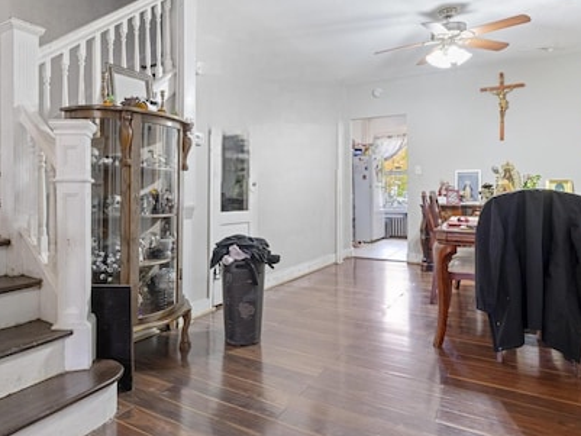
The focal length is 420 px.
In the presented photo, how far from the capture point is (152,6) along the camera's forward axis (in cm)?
287

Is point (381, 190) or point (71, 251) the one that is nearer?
point (71, 251)

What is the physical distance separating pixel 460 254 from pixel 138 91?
2.74 metres

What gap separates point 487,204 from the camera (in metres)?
2.56

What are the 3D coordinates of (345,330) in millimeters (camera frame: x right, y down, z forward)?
(390, 824, 3180)

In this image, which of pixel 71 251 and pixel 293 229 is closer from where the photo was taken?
pixel 71 251

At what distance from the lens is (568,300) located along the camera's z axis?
2415mm

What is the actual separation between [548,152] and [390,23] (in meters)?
2.86

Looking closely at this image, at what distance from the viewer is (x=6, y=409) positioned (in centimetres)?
153

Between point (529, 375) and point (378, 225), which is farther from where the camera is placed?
point (378, 225)

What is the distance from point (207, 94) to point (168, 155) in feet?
3.75

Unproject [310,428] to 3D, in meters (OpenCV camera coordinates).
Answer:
(0.08, 0.90, 1.86)

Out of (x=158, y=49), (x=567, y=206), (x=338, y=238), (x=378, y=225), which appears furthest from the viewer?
(x=378, y=225)

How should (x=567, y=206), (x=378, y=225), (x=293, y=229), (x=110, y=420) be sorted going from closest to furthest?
(x=110, y=420) → (x=567, y=206) → (x=293, y=229) → (x=378, y=225)

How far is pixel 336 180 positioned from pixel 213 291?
121 inches

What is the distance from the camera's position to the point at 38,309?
200 centimetres

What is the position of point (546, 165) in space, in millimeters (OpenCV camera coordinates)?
(3185, -668, 5579)

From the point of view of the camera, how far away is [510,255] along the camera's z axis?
2514 mm

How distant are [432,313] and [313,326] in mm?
1088

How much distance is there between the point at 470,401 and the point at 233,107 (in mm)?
2943

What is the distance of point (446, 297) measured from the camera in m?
2.86

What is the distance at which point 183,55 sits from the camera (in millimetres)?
2999

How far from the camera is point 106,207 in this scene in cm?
231
